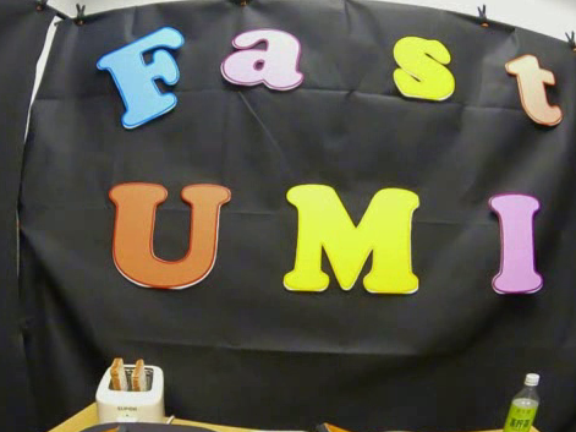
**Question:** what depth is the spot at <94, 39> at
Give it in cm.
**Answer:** 97.0cm

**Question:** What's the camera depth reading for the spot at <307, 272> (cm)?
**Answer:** 93.4cm

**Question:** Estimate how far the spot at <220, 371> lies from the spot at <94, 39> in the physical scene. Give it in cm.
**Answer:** 113.8cm

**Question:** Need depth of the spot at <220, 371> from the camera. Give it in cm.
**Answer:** 87.1cm

